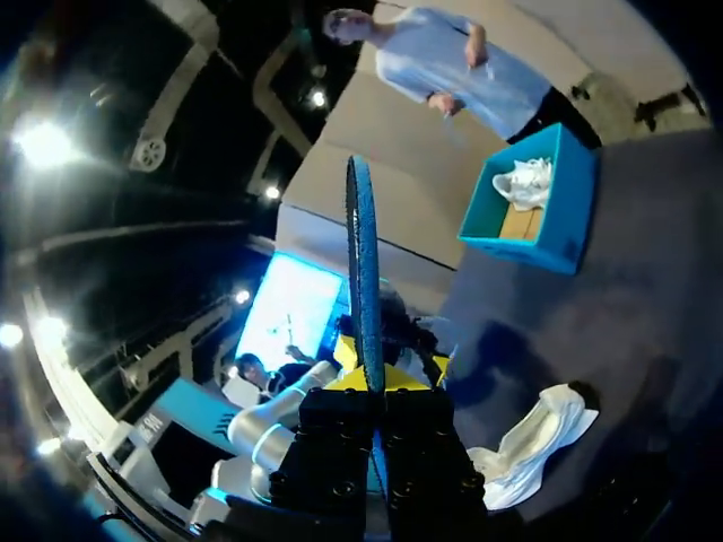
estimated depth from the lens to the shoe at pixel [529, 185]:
0.46 m
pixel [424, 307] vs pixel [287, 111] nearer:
pixel [424, 307]
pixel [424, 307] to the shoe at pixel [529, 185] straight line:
1.80 m
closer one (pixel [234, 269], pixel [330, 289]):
pixel [330, 289]
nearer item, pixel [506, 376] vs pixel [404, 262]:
pixel [506, 376]
